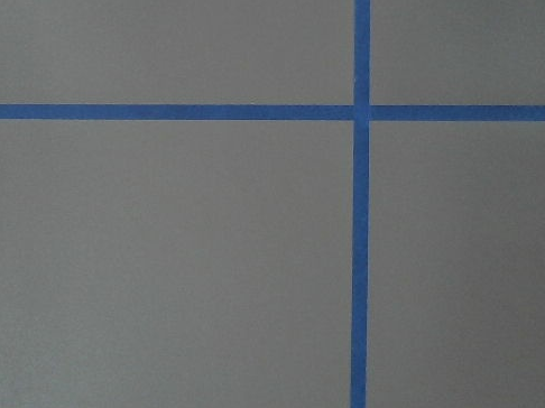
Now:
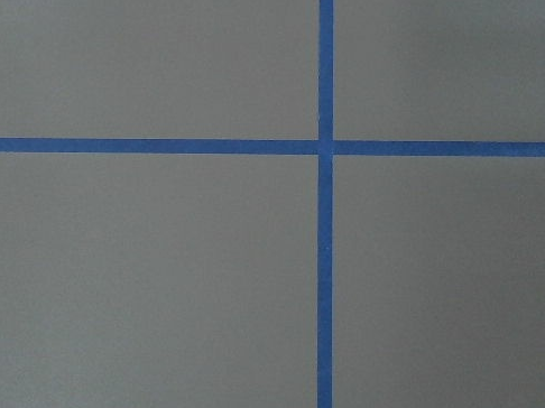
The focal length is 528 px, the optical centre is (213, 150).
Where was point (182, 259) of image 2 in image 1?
[209, 232]
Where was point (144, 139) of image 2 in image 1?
[167, 105]
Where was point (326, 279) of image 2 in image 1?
[362, 252]
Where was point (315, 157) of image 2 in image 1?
[351, 123]
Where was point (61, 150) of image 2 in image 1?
[79, 118]
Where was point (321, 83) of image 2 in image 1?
[356, 44]
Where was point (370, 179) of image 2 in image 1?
[409, 146]
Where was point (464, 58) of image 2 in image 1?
[510, 16]
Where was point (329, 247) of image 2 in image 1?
[364, 218]
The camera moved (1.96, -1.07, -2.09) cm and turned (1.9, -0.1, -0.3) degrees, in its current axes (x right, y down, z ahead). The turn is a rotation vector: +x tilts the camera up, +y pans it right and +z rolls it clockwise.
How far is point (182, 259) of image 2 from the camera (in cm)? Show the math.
In image 1: (209, 232)
Lens distortion: small
Corrected for the turn = (209, 232) rotated by (-1.9, 0.1, 0.3) degrees = (209, 250)
Disparity in x = 209 - 182 = 27 px
Pixels from centre = 209 - 213 = -4 px
Depth = (focal length × move right - pixels from centre × move ahead) / disparity = (528 × 1.96 - (-4) × (-2.09)) / 27 = (1034.88 - 8.36) / 27 = 1026.52 / 27 = 38.0 cm
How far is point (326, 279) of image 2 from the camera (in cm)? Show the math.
In image 1: (362, 252)
Lens distortion: small
Corrected for the turn = (362, 252) rotated by (-1.9, 0.1, 0.3) degrees = (363, 271)
Disparity in x = 363 - 326 = 37 px
Pixels from centre = 363 - 213 = 150 px
Depth = (focal length × move right - pixels from centre × move ahead) / disparity = (528 × 1.96 - 150 × (-2.09)) / 37 = (1034.88 - (-313.5)) / 37 = 1348.38 / 37 = 36.4 cm
